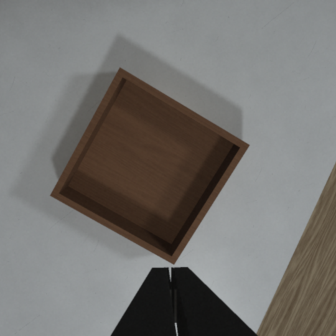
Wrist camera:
What's the camera depth reading for the tray at pixel (x=148, y=167)? Reply in plain English.
=> The camera's distance to the tray at pixel (x=148, y=167) comes out to 42.1 cm.
Say the depth of the point at (x=167, y=210). Reply in plain English.
=> The z-distance from the camera to the point at (x=167, y=210) is 43.0 cm.
If you measured straight from the tray at pixel (x=148, y=167) to the point at (x=167, y=210) with a ruler, what would you get? Reply in plain English.
=> distance from the tray at pixel (x=148, y=167) to the point at (x=167, y=210) is roughly 5.9 cm
What's the distance from my viewpoint to the point at (x=61, y=310)? Reply in plain English.
=> From the look of it, the point at (x=61, y=310) is 45.6 cm from the camera.
What's the distance from my viewpoint to the point at (x=28, y=167)? Reply in plain English.
=> The point at (x=28, y=167) has a depth from the camera of 42.4 cm.
I wonder if the point at (x=229, y=180) is further away from the camera than the point at (x=324, y=289).
=> Nope.
What distance is the point at (x=114, y=216) from the camera at? Reply in plain English.
=> The camera is separated from the point at (x=114, y=216) by 41.8 cm.
